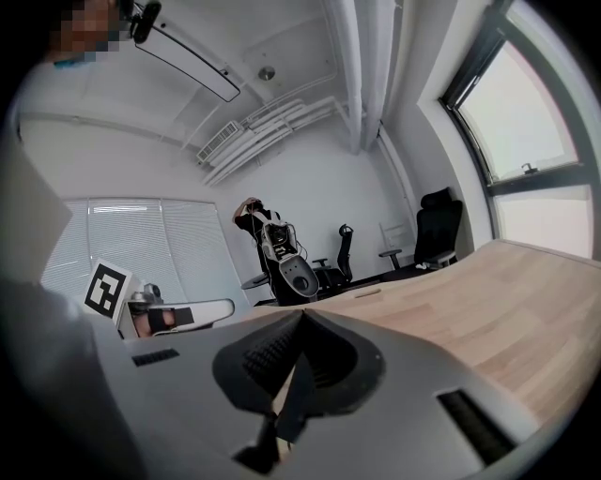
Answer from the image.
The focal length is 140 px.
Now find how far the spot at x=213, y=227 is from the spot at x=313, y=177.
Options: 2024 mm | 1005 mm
2024 mm
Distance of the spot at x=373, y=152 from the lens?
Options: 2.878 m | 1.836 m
1.836 m
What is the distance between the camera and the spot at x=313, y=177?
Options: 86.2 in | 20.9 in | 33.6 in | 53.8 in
86.2 in
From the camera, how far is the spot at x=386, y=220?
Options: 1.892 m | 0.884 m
1.892 m
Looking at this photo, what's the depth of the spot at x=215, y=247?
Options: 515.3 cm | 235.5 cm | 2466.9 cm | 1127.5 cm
235.5 cm
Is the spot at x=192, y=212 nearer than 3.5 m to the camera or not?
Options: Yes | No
Yes
